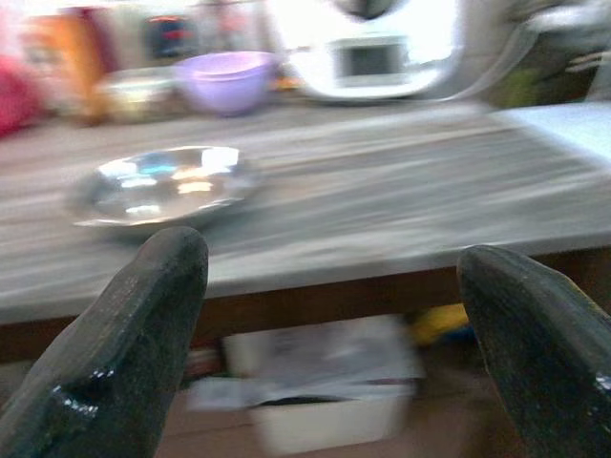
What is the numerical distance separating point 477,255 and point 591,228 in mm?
284

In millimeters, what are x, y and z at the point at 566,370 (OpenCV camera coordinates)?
(42, 23, 62)

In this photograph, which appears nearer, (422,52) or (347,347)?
(422,52)

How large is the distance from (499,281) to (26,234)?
379 mm

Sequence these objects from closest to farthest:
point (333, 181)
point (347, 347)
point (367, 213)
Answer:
point (367, 213) < point (333, 181) < point (347, 347)

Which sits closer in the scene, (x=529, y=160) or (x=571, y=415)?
(x=571, y=415)

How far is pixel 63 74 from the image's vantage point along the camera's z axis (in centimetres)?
56.4

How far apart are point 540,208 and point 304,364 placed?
57.7cm

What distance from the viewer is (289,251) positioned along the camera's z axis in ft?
0.97

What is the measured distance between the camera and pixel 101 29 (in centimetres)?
76.8

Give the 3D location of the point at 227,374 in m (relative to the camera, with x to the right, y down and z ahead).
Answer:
(-0.211, 0.390, 1.005)

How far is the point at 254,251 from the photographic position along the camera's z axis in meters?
0.30

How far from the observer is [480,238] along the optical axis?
0.981ft

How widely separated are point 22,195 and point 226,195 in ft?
0.73

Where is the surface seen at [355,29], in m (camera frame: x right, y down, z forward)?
(0.078, -0.326, 0.639)

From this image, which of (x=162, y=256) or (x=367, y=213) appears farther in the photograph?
(x=367, y=213)

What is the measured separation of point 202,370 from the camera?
0.99m

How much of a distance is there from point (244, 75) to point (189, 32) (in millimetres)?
305

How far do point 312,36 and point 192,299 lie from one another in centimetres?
64.1

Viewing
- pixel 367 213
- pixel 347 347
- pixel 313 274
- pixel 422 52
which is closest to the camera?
pixel 313 274

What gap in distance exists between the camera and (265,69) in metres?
0.60

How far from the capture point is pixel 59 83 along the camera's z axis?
1.884 ft

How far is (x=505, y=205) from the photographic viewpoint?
1.121 ft
